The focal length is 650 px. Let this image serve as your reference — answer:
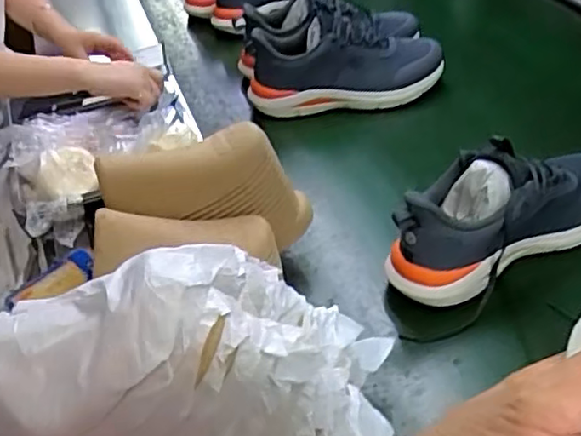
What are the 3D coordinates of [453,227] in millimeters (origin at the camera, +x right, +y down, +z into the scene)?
(172, 10, 693)

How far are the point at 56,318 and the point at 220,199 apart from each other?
281mm

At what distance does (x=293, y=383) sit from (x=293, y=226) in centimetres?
34.0

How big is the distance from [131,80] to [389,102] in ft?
1.359

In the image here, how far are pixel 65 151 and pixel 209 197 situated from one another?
0.259 metres

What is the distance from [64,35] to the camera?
1.095 metres

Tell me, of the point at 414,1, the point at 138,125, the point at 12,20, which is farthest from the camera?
the point at 414,1

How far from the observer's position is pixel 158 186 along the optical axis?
2.179 ft

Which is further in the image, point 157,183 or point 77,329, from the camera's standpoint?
point 157,183

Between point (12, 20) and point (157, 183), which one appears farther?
point (12, 20)

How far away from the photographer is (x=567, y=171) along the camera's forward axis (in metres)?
0.766

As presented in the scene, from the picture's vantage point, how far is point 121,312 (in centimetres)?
39.2

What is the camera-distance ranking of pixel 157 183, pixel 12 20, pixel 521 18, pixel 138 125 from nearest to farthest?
pixel 157 183, pixel 138 125, pixel 12 20, pixel 521 18

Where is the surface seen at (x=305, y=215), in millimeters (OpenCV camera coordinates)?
(18, -3, 761)

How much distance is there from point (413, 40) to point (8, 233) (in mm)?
733

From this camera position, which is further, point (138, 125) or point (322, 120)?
point (322, 120)

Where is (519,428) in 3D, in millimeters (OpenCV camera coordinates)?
(71, 65, 205)

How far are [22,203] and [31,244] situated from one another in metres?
0.098

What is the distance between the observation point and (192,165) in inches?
26.46

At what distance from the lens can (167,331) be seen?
384mm

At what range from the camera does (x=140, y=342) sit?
14.95 inches

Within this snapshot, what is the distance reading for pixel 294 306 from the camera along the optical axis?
0.530 meters

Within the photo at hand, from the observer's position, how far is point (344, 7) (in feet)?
3.600
